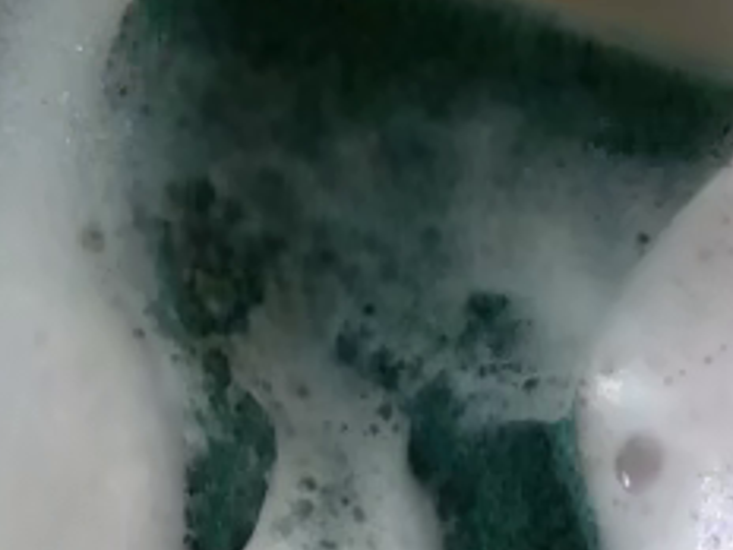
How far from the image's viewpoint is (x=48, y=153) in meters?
0.14

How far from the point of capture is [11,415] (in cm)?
14.7

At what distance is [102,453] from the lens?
142 mm

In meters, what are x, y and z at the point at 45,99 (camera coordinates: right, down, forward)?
(-0.041, -0.022, 0.135)

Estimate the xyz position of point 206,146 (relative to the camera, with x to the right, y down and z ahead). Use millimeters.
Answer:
(-18, -14, 117)

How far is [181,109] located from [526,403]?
0.171 ft

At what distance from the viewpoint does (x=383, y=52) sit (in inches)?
4.34

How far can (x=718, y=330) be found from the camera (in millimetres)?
126

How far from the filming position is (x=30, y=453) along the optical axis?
148mm

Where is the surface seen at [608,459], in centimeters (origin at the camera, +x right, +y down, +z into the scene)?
(3.1, 2.4, 12.9)

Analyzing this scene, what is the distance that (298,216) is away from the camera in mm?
112

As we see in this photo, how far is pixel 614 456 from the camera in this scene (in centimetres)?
13.0

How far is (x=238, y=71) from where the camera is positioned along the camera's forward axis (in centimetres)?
11.4
